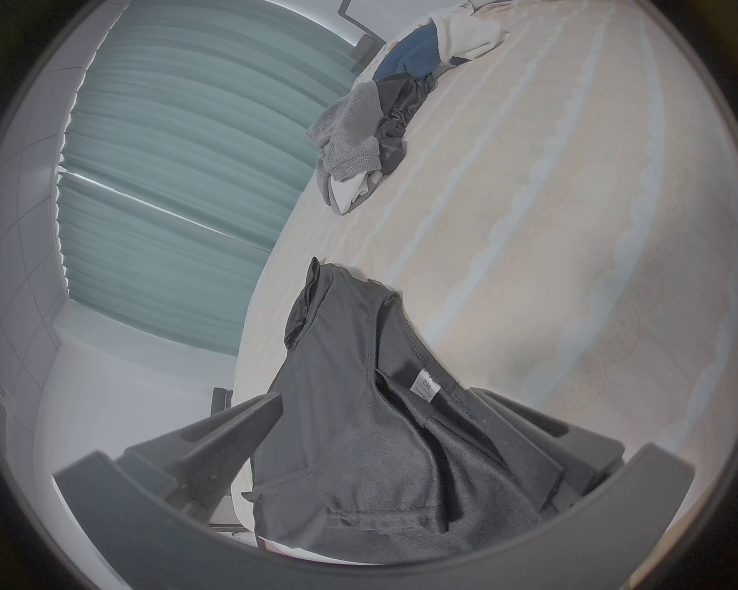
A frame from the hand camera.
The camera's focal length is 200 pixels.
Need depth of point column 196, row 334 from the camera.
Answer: 189.3 cm or so.
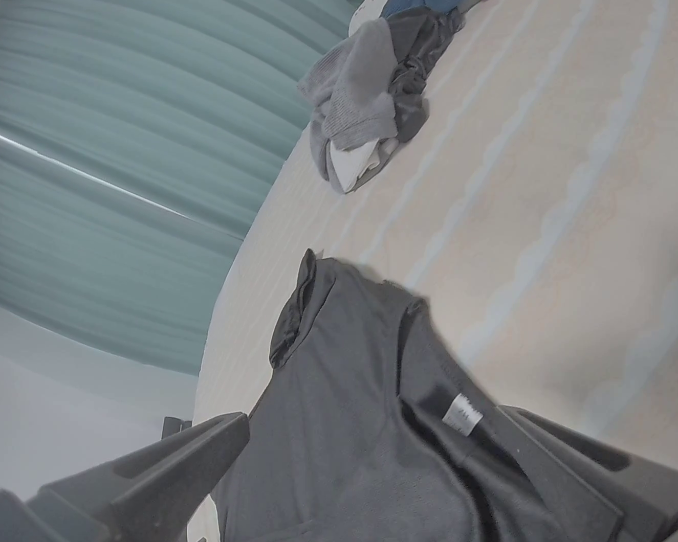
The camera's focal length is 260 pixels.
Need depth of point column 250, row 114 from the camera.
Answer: 132.3 cm or so.
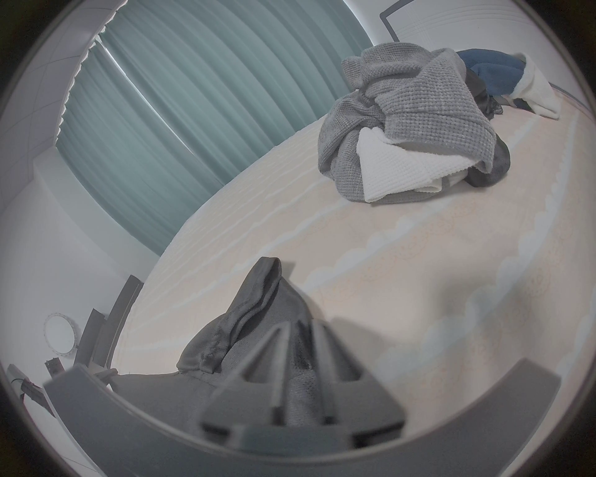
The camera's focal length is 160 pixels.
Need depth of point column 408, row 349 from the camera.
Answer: 6.5 cm or so.
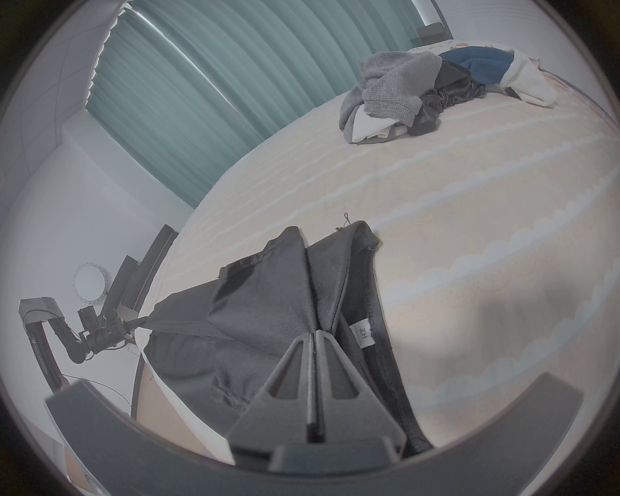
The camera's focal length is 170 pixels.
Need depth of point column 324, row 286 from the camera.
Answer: 13.2 cm or so.
